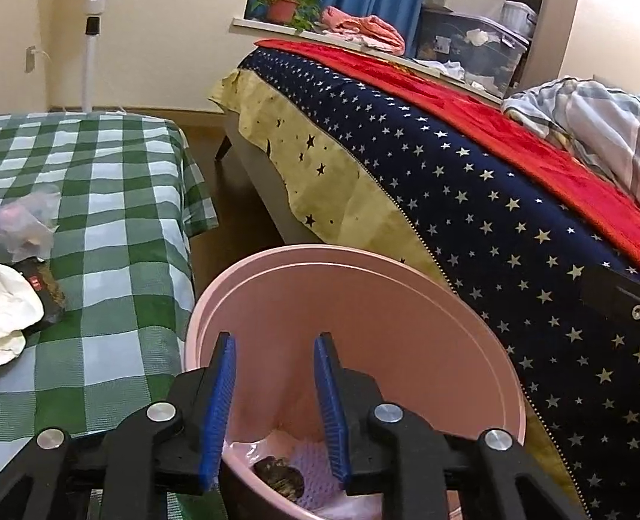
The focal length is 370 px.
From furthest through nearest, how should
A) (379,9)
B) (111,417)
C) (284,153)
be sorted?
(379,9) → (284,153) → (111,417)

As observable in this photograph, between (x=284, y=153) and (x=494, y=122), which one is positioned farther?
(x=284, y=153)

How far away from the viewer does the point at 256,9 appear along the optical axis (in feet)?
4.825

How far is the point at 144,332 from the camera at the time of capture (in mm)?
182

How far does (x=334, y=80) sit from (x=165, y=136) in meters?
0.281

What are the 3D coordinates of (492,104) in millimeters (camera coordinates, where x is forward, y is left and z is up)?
(1990, -1105, 950)

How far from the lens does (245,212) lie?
1.037 metres

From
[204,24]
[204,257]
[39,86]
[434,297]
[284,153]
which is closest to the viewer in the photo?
[434,297]

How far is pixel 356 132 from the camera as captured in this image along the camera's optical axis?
18.14 inches

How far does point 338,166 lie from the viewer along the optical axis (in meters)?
0.487

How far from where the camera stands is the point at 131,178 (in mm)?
318

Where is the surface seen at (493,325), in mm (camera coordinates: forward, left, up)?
(295, -153, -57)

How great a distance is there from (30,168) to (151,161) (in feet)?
0.462

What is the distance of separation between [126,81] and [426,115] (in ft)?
4.390

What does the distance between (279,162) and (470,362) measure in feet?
1.738

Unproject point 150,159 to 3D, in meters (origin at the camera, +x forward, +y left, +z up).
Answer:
(0.356, 0.180, 0.109)

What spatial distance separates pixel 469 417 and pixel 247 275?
223 millimetres

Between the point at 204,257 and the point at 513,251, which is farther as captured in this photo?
the point at 204,257

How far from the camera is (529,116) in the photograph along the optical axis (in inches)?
29.68

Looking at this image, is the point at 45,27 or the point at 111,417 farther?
the point at 45,27

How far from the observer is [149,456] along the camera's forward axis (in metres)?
0.059

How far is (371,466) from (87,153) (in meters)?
0.418

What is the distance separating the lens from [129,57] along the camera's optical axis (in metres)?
1.158
